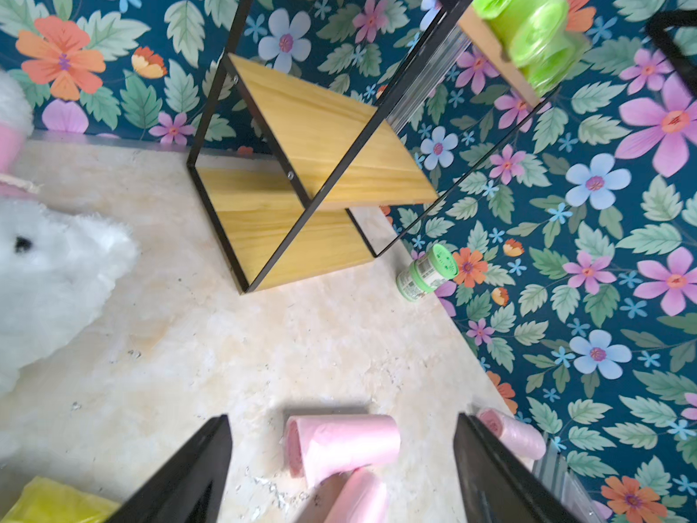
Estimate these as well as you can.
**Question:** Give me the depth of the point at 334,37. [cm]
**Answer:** 49.3 centimetres

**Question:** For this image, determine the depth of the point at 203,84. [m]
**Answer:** 0.435 metres

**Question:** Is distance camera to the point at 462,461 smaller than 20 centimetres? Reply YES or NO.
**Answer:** YES

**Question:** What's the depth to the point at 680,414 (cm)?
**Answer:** 51.0 centimetres

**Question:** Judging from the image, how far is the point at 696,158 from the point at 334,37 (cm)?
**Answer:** 59.5 centimetres

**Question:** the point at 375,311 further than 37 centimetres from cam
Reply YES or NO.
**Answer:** YES

